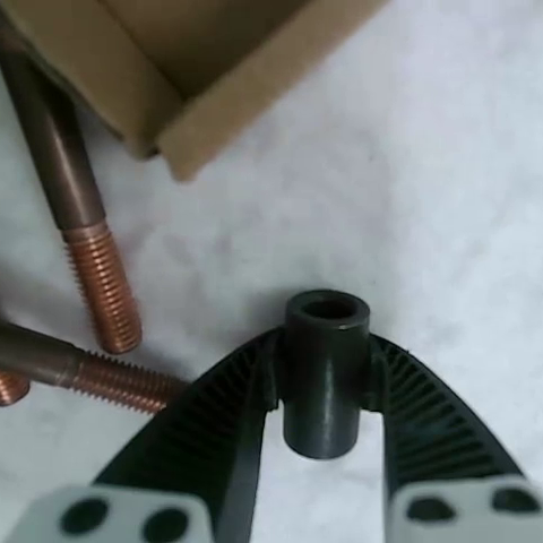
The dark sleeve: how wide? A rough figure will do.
2 cm
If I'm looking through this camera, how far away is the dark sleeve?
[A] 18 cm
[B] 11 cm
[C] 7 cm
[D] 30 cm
[B] 11 cm
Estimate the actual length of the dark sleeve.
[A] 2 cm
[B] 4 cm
[B] 4 cm
